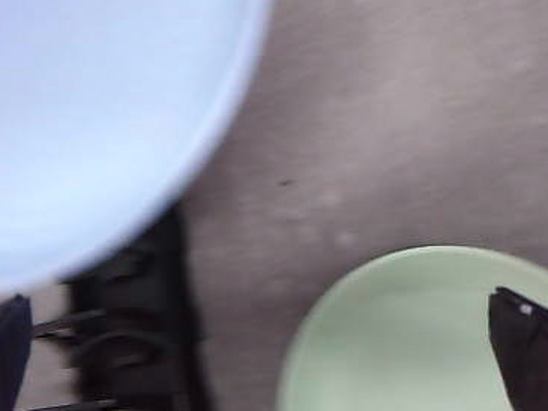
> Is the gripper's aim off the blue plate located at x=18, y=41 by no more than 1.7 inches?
No.
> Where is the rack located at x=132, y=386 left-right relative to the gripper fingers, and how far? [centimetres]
8.6 centimetres to the left.
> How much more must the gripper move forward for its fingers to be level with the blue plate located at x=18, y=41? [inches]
5.9 inches.
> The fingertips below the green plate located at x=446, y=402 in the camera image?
No.
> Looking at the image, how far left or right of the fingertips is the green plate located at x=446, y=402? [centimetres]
9.3 centimetres to the right.
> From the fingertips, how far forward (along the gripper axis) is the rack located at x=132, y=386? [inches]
10.3 inches.
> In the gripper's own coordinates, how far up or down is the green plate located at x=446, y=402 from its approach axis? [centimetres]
15.5 centimetres down.
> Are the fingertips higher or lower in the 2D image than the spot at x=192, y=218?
Lower.
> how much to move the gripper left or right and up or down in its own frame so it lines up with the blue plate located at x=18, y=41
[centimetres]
9.3 centimetres to the left and 2.9 centimetres up.
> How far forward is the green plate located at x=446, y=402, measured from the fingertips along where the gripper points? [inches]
6.6 inches.
